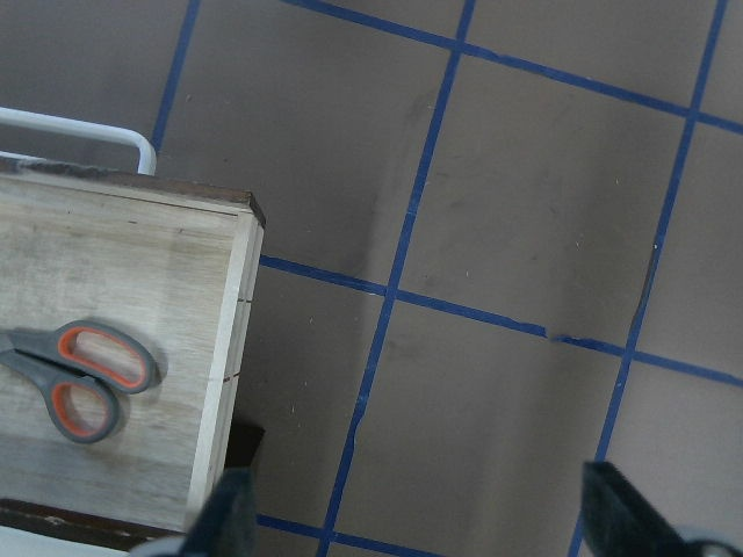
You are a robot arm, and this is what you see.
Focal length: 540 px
In the photo, the scissors near [73, 362] is found to the left of the gripper.
